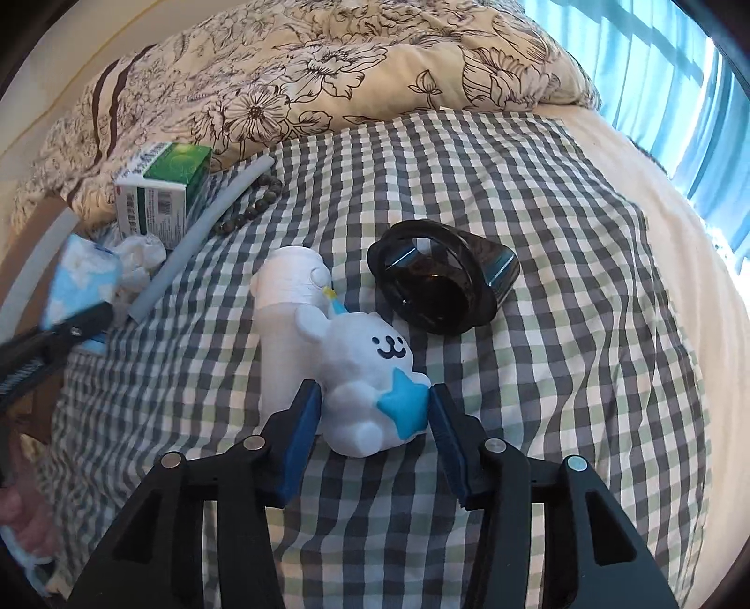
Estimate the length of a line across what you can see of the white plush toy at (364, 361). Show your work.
Physical size ≈ 5.7 cm
Edges: (354, 312), (383, 449)
Size in pixels = √((383 − 354)² + (449 − 312)²) = 140 px
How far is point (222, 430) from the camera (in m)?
0.138
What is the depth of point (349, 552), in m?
0.096
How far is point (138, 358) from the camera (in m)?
0.180
